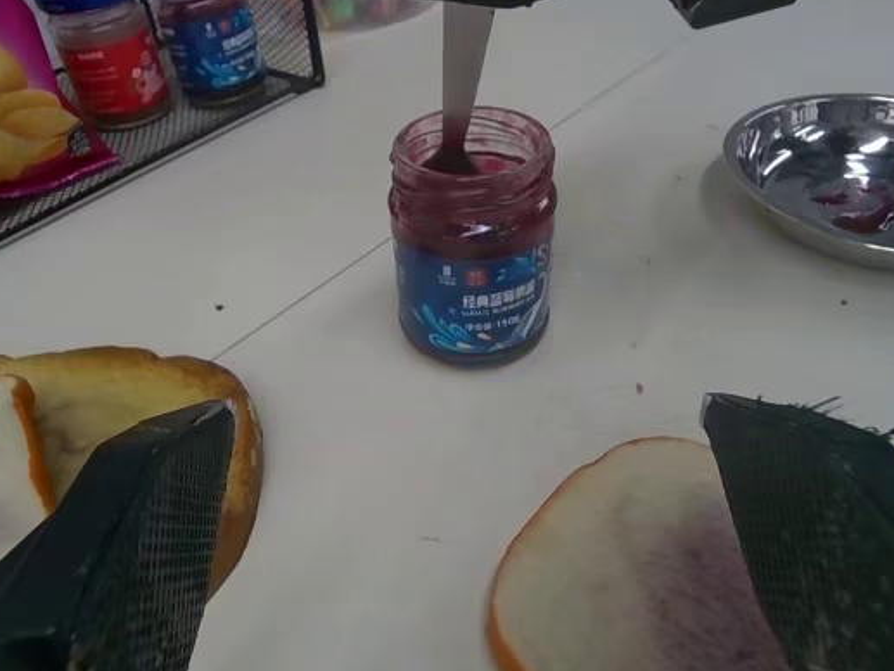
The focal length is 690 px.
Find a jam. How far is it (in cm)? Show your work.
Pixel: (474, 234)
Endpoints: (472, 118), (472, 364)
Apparent size = 364 - 118 = 246 px
Real size ≈ 8.6 cm
Depth = focal length × real size / apparent size = 690 × 8.6 / 246 = 24.1 cm
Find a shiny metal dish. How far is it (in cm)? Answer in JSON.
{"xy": [858, 177], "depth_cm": 32.6}
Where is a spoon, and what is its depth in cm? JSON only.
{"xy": [467, 25], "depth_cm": 18.7}
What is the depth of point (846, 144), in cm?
33.7
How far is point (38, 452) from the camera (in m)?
0.204
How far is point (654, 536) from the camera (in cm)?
18.7
